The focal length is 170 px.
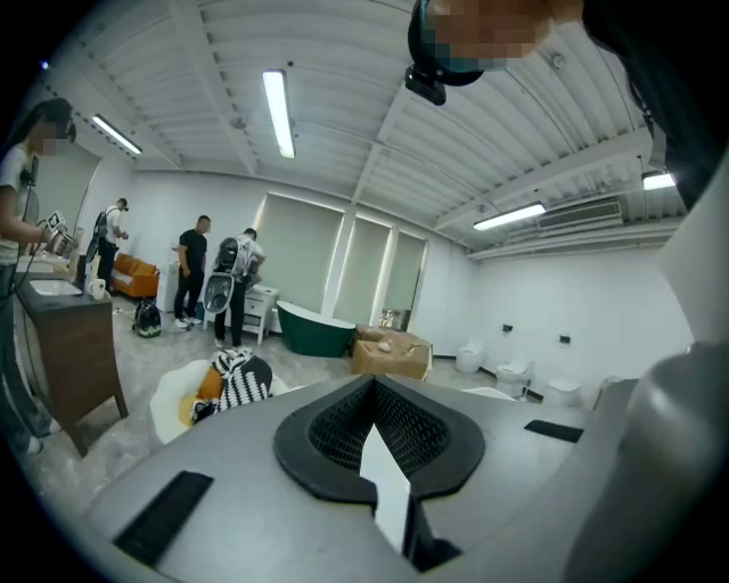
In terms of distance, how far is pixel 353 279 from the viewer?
3.071 m

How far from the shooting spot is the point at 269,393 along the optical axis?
0.883 metres

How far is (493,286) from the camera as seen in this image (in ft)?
10.307

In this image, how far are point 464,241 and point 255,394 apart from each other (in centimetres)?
396.7

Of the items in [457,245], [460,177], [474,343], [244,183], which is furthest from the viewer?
[457,245]

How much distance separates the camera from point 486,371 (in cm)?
278.1

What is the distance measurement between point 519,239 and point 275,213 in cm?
436.8

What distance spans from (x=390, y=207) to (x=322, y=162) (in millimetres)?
1341

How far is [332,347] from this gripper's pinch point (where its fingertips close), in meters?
2.419

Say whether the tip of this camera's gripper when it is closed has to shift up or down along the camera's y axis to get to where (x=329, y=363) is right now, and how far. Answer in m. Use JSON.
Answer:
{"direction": "down", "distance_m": 0.935}

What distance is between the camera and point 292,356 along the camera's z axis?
6.756ft

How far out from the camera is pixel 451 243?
11.522 feet

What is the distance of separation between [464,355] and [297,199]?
414.7 centimetres

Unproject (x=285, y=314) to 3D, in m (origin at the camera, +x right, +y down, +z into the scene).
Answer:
(-1.093, 0.325, 2.138)

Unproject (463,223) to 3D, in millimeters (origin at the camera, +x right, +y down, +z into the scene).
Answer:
(1789, -1258, 2880)

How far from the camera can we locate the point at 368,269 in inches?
123.70

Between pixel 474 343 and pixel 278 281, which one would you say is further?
pixel 474 343

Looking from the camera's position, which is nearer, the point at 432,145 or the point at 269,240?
the point at 432,145

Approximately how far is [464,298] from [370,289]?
217.6 cm

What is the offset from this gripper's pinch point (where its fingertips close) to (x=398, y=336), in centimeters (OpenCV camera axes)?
(37.0, 52.4, 197.9)

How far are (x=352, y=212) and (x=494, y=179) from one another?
90.90 inches

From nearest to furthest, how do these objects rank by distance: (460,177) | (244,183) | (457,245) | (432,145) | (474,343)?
1. (432,145)
2. (460,177)
3. (244,183)
4. (474,343)
5. (457,245)

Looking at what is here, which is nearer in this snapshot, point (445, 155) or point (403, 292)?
point (445, 155)

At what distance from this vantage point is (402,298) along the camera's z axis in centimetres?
336.3

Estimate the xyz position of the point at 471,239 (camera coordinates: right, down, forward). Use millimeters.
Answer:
(2227, -1099, 3317)

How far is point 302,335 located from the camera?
2152 millimetres

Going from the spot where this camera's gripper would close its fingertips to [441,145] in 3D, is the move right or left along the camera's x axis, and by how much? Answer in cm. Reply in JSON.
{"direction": "right", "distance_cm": 77.9}
